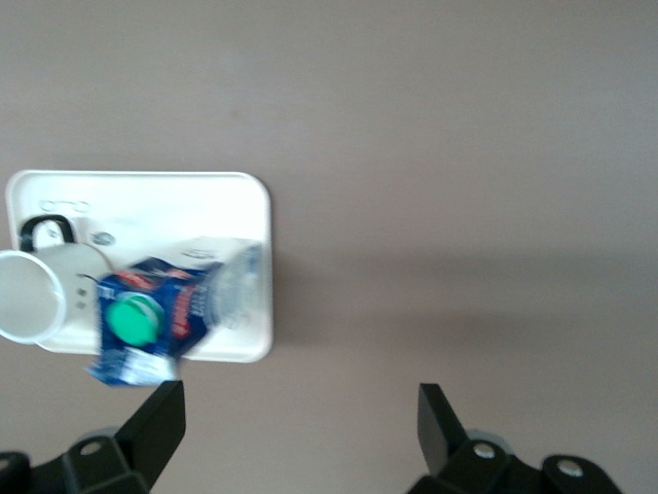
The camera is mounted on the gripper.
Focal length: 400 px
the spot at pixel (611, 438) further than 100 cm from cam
nope
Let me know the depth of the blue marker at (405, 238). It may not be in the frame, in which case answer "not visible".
not visible
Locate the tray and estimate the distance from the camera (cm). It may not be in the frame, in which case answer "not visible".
(185, 201), 44.7 cm
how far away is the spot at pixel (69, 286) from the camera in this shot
39.8 cm
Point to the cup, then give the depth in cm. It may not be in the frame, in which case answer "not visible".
(32, 293), 43.4 cm
